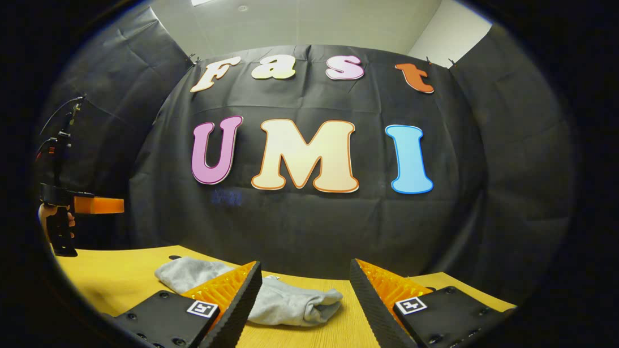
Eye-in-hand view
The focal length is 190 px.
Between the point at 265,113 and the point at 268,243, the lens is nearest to the point at 268,243.
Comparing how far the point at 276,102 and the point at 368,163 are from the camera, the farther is the point at 276,102.
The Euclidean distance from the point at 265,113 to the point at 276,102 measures 74 mm.
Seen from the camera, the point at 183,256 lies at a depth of 539 mm.
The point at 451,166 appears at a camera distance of 540 mm.
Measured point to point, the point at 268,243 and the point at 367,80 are 867 mm apart.
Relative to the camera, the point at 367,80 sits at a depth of 688 mm.
